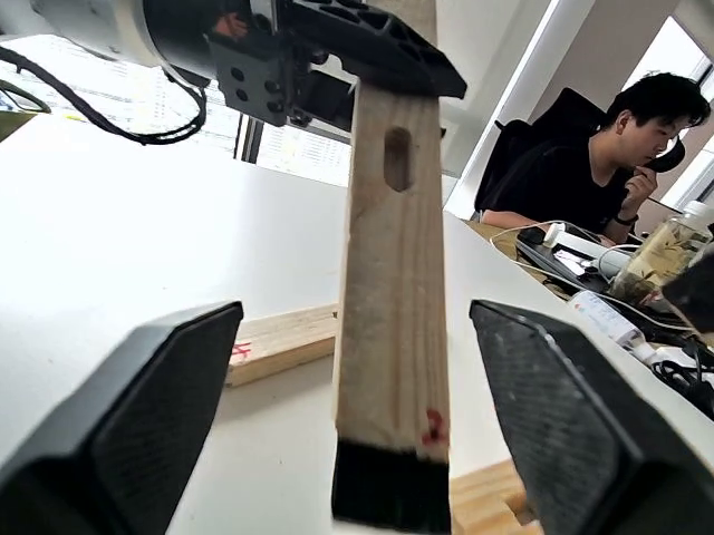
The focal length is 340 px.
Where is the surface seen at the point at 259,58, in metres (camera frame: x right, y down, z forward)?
(-0.039, -0.091, 0.135)

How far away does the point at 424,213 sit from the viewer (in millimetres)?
121

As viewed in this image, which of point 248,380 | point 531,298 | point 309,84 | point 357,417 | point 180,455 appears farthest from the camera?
point 531,298

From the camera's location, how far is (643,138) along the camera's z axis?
976 mm

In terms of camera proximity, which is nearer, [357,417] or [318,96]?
[357,417]

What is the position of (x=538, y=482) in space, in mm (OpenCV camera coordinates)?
(36, 38, 67)

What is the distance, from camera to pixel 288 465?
0.179 meters

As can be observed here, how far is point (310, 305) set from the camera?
0.997 ft

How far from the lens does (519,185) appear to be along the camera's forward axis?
3.628 feet

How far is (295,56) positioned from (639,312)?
2.096ft

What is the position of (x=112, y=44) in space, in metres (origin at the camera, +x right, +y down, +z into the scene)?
(-0.121, -0.121, 0.166)

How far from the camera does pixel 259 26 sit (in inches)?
5.22

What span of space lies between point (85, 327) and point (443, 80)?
0.238 m

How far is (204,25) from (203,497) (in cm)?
20.5

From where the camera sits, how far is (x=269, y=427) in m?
0.193

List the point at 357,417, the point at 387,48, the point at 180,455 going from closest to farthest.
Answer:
the point at 180,455
the point at 357,417
the point at 387,48

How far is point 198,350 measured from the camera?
76 mm

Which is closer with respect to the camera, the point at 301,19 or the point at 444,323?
the point at 444,323

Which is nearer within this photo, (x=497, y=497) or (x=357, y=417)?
(x=357, y=417)

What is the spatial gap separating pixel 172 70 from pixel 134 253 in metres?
0.163

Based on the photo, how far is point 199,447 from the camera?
0.079 metres

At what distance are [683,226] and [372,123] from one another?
60.9 centimetres

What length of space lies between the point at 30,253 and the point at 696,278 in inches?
14.40
